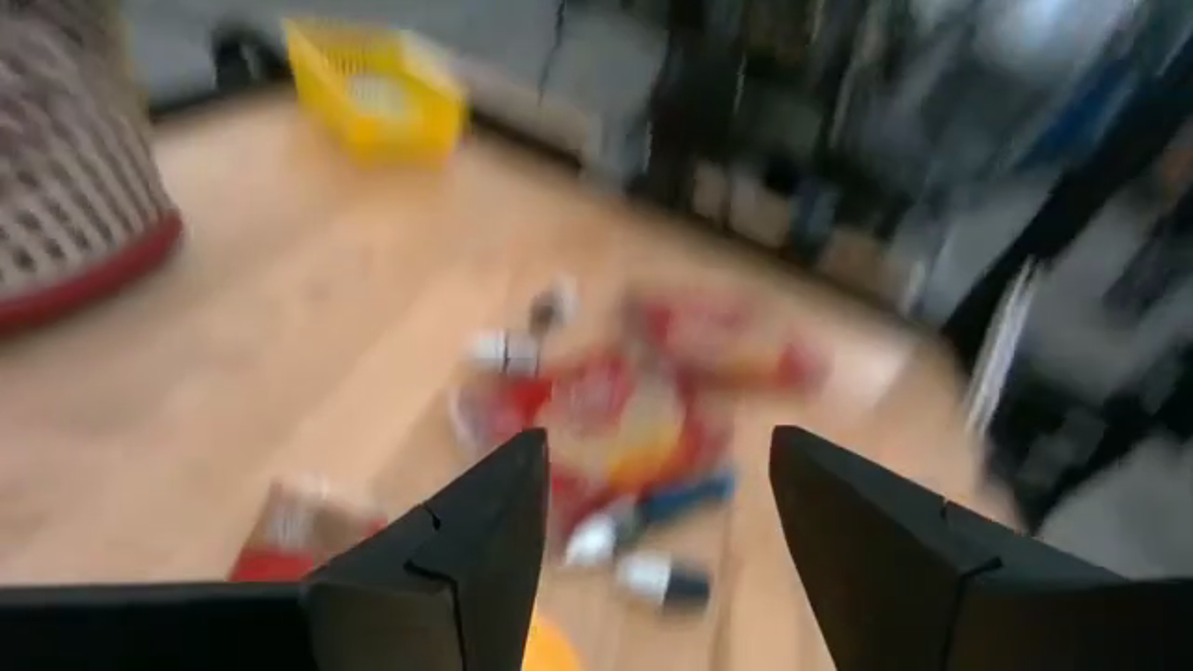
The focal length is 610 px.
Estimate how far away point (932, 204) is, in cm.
57.5
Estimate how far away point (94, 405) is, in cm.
27.4
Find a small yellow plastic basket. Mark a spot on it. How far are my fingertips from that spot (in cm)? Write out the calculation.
Where the fingertips would meet: at (657, 447), depth ≈ 11.0 cm
Small yellow plastic basket: at (396, 123), depth ≈ 51.7 cm
Ahead = object depth - fingertip depth = 51.7 - 11.0 = 40.7 cm
Right of the fingertips ≈ -18.7 cm
Down from the fingertips ≈ -20.6 cm
Distance = sqrt(ahead^2 + right^2 + down^2) = sqrt(40.7^2 + (-18.7)^2 + (-20.6)^2) = 49.3 cm
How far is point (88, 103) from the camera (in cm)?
27.0
